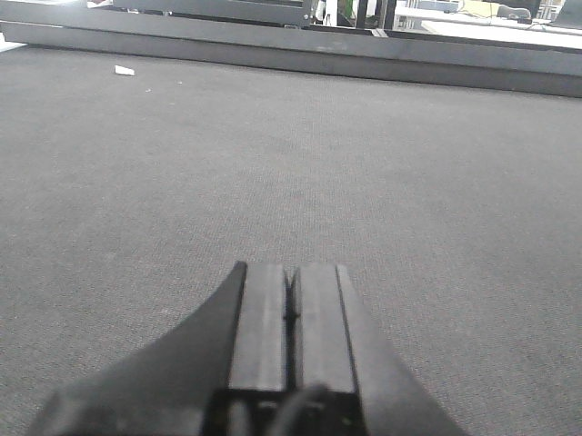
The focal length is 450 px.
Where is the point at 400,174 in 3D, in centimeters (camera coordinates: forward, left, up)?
(50.1, -13.4, 2.6)

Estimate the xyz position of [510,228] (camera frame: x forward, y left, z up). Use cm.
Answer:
(41.2, -21.0, -2.8)

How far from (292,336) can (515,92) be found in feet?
3.747

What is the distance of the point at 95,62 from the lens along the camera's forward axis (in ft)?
3.195

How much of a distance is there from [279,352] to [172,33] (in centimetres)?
126.4

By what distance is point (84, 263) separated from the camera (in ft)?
1.034

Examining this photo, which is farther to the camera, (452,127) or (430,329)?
(452,127)

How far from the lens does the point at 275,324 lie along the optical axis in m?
0.088

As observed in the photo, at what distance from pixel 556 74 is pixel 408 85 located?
20.03 inches

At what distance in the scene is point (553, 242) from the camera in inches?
15.54

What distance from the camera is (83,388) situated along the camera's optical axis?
2.43 inches

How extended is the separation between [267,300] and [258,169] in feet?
1.277

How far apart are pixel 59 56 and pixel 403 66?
32.73 inches

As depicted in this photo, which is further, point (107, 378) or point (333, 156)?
point (333, 156)

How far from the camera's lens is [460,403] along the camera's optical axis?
23.5 centimetres

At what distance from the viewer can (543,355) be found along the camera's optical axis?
0.890 feet

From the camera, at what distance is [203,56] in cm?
120.1

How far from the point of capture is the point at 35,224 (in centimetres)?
35.7

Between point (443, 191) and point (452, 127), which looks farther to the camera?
point (452, 127)

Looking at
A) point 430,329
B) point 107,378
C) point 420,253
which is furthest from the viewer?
point 420,253

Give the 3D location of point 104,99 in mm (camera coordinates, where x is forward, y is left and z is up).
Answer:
(659, 257, 144)

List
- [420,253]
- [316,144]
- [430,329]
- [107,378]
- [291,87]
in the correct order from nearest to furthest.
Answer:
[107,378] < [430,329] < [420,253] < [316,144] < [291,87]

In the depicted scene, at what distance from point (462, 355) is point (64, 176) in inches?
14.67
